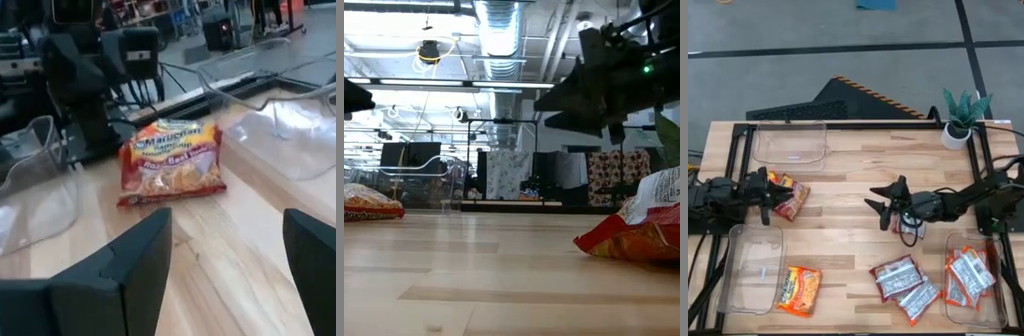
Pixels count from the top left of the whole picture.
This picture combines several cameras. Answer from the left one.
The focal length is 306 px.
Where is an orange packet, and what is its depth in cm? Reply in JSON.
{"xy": [173, 163], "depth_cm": 40.8}
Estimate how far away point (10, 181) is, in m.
0.366
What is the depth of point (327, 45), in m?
3.302
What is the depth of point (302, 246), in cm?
9.1
